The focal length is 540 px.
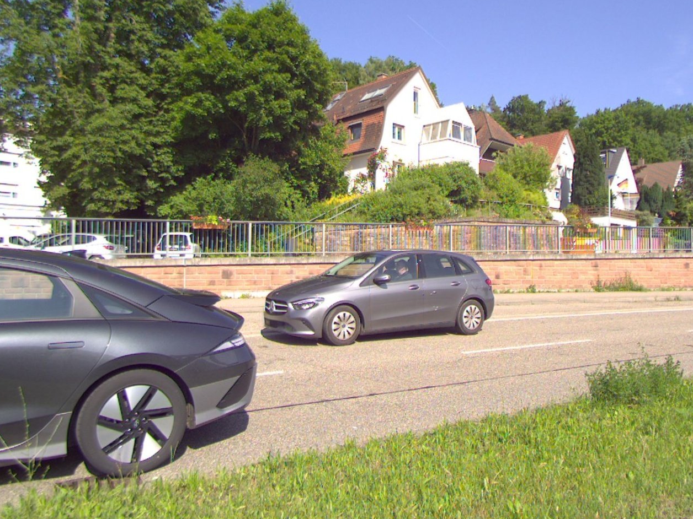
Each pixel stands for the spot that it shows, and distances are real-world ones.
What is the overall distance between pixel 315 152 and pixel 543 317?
20.5 metres

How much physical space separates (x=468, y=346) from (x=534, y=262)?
39.9 feet

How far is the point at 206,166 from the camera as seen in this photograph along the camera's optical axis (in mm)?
34678

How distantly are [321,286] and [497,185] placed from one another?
74.5 ft

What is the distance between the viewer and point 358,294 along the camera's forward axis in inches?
352

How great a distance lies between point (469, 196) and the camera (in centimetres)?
2810

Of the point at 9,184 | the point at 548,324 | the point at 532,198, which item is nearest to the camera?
the point at 548,324

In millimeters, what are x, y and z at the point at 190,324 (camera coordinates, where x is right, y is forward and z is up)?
(-1104, 3861, -441)

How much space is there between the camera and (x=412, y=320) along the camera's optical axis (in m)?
9.50

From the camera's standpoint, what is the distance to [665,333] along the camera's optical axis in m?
10.0

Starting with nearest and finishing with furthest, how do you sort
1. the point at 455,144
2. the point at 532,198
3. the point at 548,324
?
the point at 548,324, the point at 532,198, the point at 455,144

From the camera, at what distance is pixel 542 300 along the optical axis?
1574cm

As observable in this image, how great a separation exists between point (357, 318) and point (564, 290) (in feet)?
38.0

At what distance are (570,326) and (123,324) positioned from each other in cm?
922

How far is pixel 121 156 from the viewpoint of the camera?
87.9 ft

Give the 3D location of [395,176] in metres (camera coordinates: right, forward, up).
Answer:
(2.39, 26.07, 3.87)

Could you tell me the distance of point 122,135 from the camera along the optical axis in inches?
1002

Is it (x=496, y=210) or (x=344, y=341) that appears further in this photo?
(x=496, y=210)

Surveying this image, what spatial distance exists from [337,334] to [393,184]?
684 inches

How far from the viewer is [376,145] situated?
2836 centimetres

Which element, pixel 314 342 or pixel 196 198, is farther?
pixel 196 198

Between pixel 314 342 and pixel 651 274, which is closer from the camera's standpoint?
pixel 314 342

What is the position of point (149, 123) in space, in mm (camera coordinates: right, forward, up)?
(-10003, 27696, 6650)
